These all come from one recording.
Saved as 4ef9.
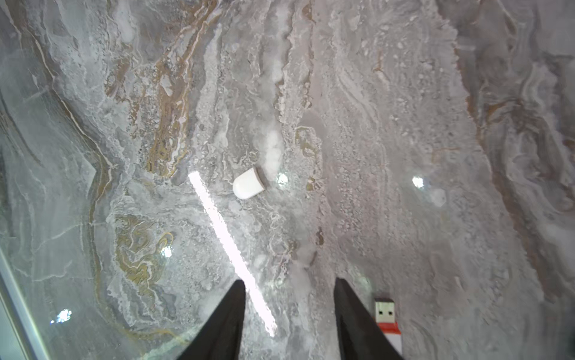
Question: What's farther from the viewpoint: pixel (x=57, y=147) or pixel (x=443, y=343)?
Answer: pixel (x=57, y=147)

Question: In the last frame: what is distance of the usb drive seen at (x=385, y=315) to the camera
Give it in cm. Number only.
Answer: 12.9

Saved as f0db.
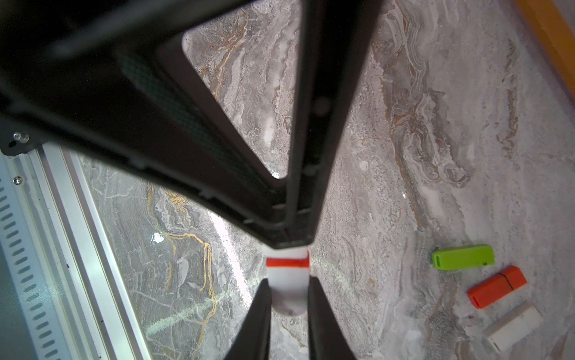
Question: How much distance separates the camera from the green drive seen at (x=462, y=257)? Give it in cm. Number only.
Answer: 20.8

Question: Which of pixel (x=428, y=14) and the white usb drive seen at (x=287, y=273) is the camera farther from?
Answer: pixel (x=428, y=14)

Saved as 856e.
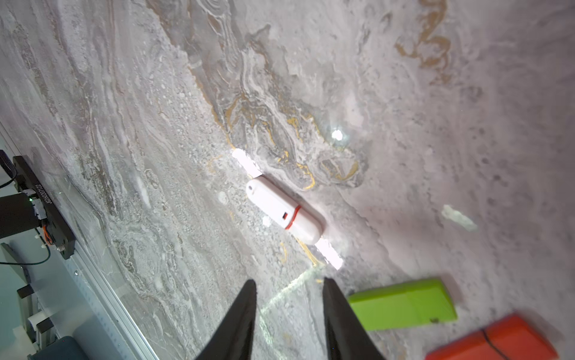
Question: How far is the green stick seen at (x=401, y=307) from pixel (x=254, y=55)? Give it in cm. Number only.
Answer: 16.0

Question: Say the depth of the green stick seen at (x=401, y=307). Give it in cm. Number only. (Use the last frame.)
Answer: 11.0

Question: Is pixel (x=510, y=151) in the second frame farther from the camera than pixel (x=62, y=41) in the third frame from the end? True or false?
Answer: True

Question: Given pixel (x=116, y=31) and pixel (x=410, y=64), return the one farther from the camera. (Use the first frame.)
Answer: pixel (x=116, y=31)

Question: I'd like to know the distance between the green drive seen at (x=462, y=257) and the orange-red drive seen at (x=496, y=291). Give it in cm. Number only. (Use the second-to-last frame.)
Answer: 4.5

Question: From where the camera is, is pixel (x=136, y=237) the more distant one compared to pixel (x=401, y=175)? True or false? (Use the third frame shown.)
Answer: True

